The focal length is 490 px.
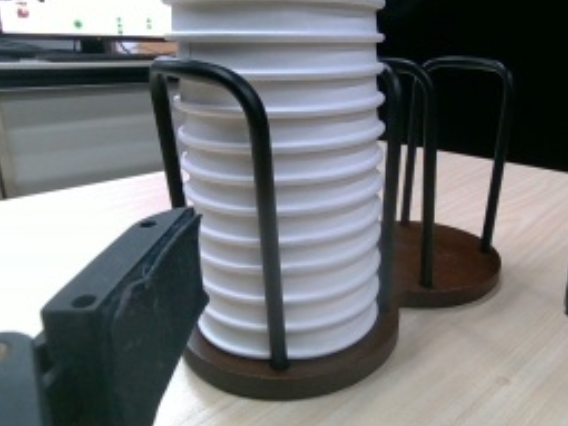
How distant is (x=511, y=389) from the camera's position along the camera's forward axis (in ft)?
0.641

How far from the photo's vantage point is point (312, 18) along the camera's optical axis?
160 mm

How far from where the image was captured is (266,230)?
0.563 ft

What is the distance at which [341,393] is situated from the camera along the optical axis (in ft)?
0.653

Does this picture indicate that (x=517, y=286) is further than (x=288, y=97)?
Yes

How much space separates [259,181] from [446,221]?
0.874 ft

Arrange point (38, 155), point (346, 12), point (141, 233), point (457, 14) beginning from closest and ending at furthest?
1. point (141, 233)
2. point (346, 12)
3. point (457, 14)
4. point (38, 155)

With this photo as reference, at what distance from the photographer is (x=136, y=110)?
152.8cm

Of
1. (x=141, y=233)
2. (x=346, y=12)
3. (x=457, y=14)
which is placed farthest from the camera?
(x=457, y=14)

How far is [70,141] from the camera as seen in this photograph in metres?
1.452

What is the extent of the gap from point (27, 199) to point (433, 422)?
1.362ft

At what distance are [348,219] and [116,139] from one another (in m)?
1.448

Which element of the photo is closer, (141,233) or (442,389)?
(141,233)

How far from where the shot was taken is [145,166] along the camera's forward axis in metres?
1.595

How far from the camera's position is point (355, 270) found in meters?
0.201

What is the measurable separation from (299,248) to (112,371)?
12.0cm

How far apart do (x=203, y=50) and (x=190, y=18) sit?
0.012 m

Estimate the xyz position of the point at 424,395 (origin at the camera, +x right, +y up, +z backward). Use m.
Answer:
(0.058, -0.075, -0.195)

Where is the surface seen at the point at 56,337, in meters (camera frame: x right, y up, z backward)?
(-0.031, -0.017, -0.070)

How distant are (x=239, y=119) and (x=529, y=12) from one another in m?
1.063

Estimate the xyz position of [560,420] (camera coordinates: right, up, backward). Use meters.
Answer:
(0.107, -0.080, -0.177)

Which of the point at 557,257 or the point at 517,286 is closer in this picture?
the point at 517,286

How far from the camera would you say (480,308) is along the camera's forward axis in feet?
0.836
